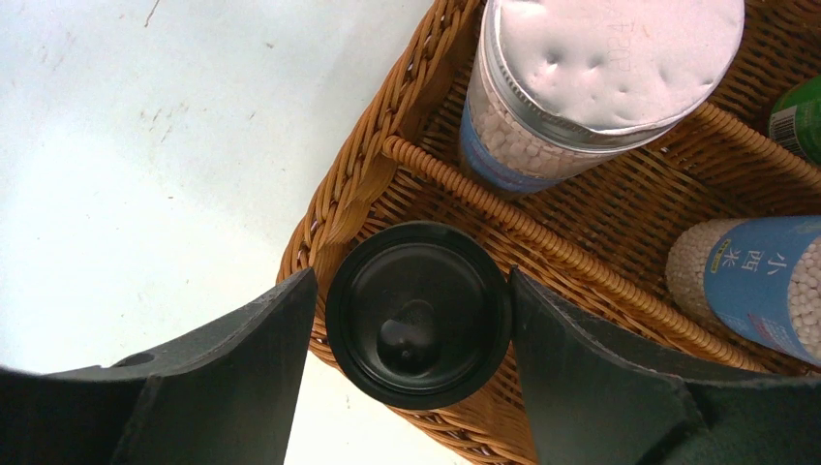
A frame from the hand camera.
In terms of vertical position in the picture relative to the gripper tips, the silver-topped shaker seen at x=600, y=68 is further up.
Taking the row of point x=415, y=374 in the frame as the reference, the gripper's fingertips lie above it.
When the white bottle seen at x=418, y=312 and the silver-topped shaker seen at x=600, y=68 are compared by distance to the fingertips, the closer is the white bottle.
